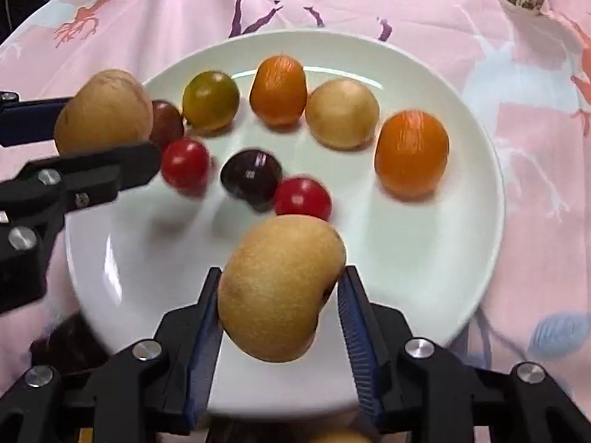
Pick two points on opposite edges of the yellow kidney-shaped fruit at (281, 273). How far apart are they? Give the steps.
Real size ≈ 4.3 cm
Endpoints: (247, 354), (306, 215)
Size in the image = sqrt((306 - 247)^2 + (354 - 215)^2) = 151 px
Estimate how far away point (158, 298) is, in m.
0.20
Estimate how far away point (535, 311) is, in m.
0.16
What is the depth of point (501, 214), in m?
0.17
